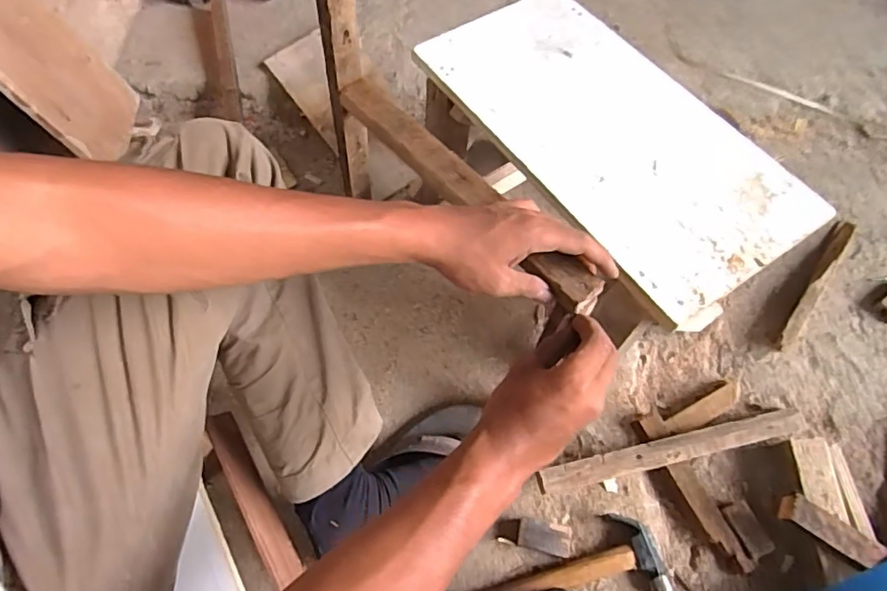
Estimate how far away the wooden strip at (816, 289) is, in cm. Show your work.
Edge pixels: (847, 220), (785, 350)
Actual span ≈ 19.4 cm
Span in pixels = √((847 - 785)² + (350 - 220)²) = 144 px
Focal length ≈ 560 px
Depth = focal length × actual span / span in pixels = 560 × 19.4 / 144 = 75.4 cm
